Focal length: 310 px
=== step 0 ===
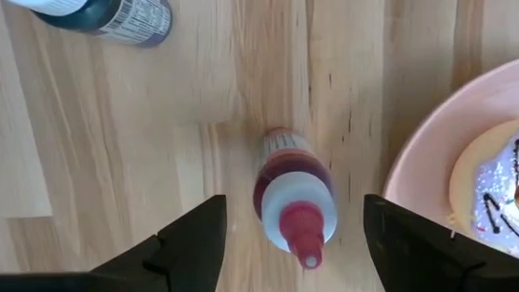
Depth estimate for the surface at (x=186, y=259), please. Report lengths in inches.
2.7 inches
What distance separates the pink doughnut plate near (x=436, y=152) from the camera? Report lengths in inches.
7.2 inches
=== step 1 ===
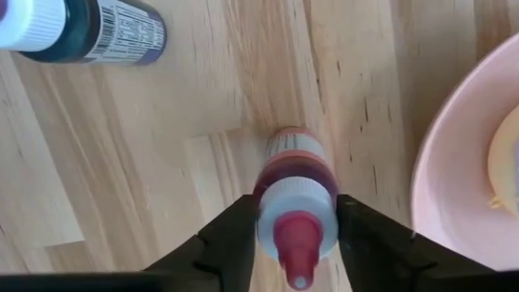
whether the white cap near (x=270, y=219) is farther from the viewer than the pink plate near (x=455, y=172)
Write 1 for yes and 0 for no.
0
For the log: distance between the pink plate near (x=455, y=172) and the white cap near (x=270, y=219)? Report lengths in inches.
5.2 inches
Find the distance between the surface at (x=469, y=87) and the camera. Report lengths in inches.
6.0 inches
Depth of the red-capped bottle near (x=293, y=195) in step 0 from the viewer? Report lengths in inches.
4.2 inches
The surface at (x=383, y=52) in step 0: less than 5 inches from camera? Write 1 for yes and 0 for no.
0
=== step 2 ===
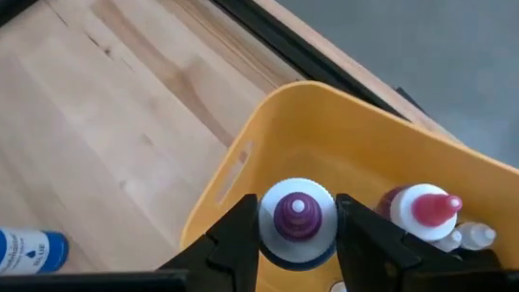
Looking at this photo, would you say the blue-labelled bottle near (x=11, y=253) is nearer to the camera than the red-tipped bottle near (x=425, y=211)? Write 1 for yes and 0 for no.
0
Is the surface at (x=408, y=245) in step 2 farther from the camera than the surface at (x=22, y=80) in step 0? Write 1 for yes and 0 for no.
0
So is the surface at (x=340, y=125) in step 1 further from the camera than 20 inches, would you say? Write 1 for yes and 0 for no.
0
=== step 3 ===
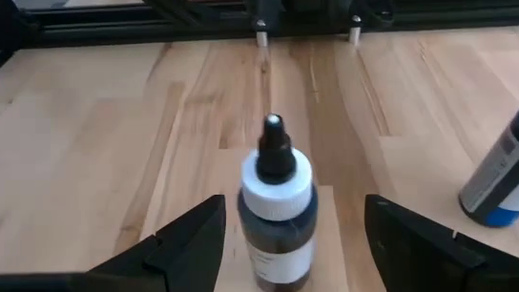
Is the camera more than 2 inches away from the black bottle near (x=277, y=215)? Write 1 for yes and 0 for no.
1
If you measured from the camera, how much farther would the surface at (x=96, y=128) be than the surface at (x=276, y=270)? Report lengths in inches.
5.6 inches
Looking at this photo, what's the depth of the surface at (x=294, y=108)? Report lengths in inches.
11.2 inches
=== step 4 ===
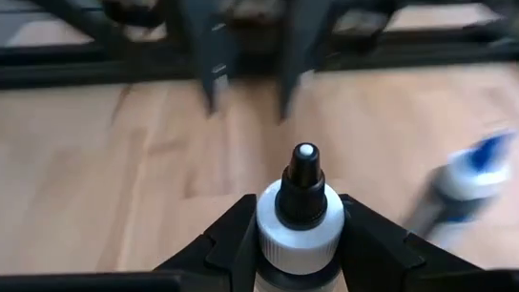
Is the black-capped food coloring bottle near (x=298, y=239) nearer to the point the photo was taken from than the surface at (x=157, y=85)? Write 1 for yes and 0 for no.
1
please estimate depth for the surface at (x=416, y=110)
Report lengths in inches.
13.9 inches
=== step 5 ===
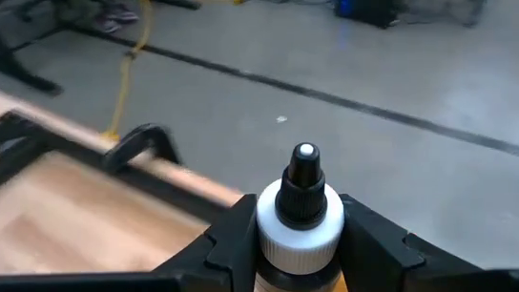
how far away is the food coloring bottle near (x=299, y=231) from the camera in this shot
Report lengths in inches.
3.4 inches
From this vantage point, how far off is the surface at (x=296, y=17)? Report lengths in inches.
98.2 inches
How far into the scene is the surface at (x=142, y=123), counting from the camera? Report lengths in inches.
66.0 inches
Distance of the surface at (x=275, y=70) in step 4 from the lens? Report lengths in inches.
15.7 inches
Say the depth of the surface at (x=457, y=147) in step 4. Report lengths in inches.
12.2 inches
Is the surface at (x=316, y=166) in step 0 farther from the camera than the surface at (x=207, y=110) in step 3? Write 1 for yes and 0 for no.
0
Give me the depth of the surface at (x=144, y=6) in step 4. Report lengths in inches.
7.5 inches
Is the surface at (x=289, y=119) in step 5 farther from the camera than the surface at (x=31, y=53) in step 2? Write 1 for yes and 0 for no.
1
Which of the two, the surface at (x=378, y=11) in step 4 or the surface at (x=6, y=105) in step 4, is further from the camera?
the surface at (x=6, y=105) in step 4
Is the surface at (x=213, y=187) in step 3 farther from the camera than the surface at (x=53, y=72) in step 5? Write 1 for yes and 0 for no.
0
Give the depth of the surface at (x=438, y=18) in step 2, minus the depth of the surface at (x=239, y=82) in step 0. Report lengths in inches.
41.8 inches
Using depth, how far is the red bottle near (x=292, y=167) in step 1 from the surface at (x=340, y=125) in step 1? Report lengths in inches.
3.3 inches
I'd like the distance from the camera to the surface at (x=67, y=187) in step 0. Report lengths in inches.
8.1 inches
